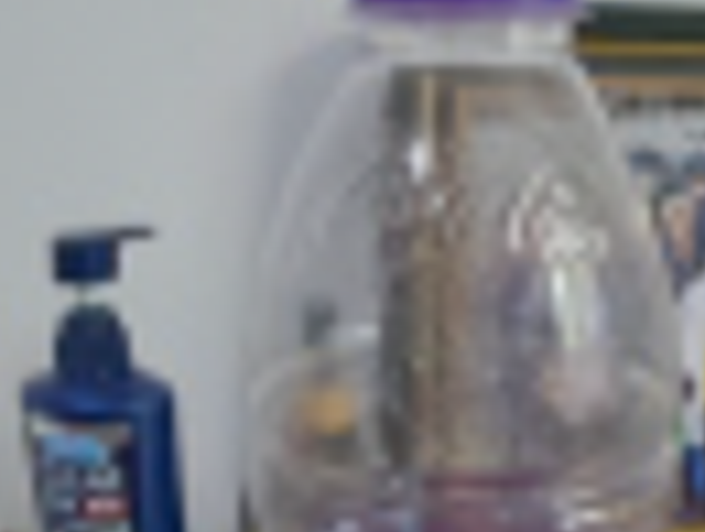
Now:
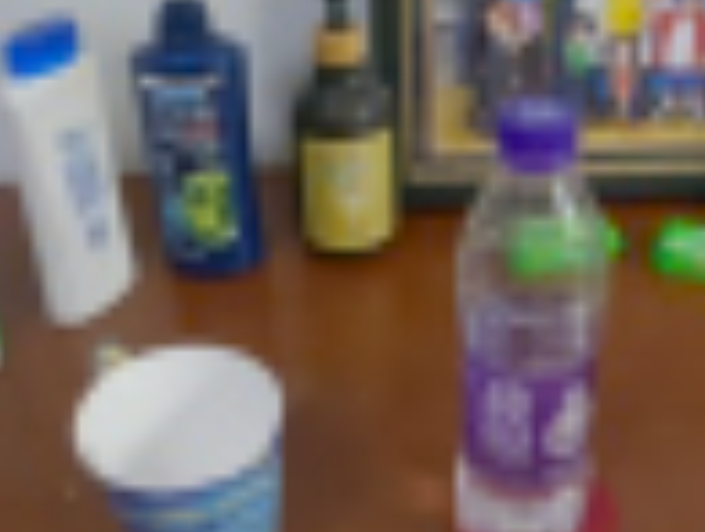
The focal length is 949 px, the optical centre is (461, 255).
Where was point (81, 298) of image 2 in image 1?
out of view
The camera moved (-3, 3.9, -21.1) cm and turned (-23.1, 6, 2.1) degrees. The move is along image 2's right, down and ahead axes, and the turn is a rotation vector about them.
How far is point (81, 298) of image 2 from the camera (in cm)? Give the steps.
In image 1: out of view, so can't triangulate
Depth ≈ 61.4 cm
